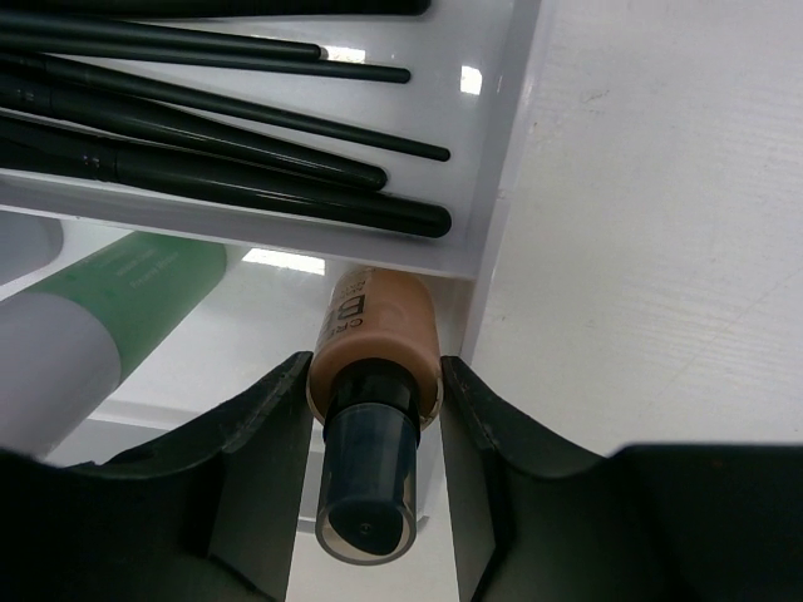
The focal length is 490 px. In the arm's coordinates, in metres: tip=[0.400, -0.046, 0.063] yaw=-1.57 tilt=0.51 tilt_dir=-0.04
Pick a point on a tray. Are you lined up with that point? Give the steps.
Tray: at (502, 188)
Going straight down, the gripper lands at: (378, 364)
Error right in the image ≈ 0.040 m
Error up in the image ≈ 0.049 m
Image right, in the arm's axes = (cos(yaw), sin(yaw)) = (cos(-1.57), sin(-1.57)) = (0.001, -1.000)
Image up, in the arm's axes = (-sin(yaw), cos(yaw)) = (1.000, 0.001)
Move = error right × image right + error up × image up = 0.040 × (0.001, -1.000) + 0.049 × (1.000, 0.001) = (0.049, -0.040) m
Target = tip + move = (0.400, -0.046) + (0.049, -0.040) = (0.449, -0.086) m
Distance to move = √(0.049² + (-0.040)²) = 0.063 m
Lined up (within 0.02 m)? 0.063 ≥ 0.02, so no
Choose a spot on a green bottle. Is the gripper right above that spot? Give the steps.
Green bottle: at (139, 282)
Going straight down, the gripper lands at: (378, 364)
Error right in the image ≈ -0.062 m
Error up in the image ≈ 0.031 m
Image right, in the arm's axes = (cos(yaw), sin(yaw)) = (cos(-1.57), sin(-1.57)) = (0.001, -1.000)
Image up, in the arm's axes = (-sin(yaw), cos(yaw)) = (1.000, 0.001)
Move = error right × image right + error up × image up = -0.062 × (0.001, -1.000) + 0.031 × (1.000, 0.001) = (0.031, 0.062) m
Target = tip + move = (0.400, -0.046) + (0.031, 0.062) = (0.431, 0.016) m
Distance to move = √(0.031² + 0.062²) = 0.069 m
Lined up (within 0.02 m)? 0.069 ≥ 0.02, so no
